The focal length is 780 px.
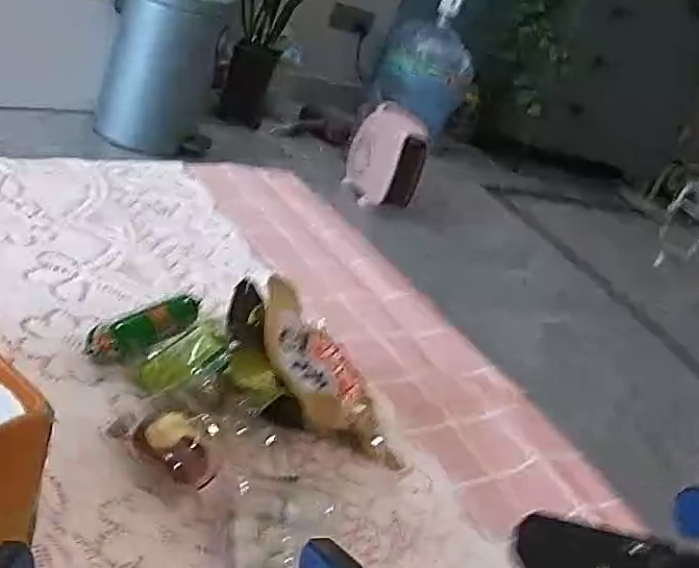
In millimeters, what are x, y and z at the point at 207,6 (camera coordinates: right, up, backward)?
(-282, 606, -1603)

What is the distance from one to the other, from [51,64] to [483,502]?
1.575m

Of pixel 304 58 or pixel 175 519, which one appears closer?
pixel 175 519

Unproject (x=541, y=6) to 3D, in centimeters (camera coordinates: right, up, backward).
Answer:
(72.6, 99.4, -264.4)

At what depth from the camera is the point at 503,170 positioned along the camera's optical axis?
2.807m

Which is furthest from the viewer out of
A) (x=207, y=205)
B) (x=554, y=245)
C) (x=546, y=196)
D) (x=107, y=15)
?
(x=546, y=196)

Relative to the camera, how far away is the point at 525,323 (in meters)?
1.733

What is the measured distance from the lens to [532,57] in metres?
2.729

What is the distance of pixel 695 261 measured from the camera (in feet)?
9.874

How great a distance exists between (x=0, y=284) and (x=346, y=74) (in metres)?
2.269

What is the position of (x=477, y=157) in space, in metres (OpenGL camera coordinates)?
(0.480, 0.462, -2.823)

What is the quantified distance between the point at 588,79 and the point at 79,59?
6.440 ft

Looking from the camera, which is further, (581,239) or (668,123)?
(668,123)

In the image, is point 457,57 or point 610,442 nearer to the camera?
point 610,442

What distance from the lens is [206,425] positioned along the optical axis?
0.368 m

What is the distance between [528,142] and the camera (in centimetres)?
287.6

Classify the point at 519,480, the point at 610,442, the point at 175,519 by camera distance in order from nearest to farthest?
1. the point at 175,519
2. the point at 519,480
3. the point at 610,442

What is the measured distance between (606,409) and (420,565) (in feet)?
4.214

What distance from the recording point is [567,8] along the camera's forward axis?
2615mm

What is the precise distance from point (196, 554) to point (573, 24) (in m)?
2.708

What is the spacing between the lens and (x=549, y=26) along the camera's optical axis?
104.88 inches

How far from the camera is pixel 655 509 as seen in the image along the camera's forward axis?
1.319m

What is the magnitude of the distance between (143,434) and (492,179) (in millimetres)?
2425
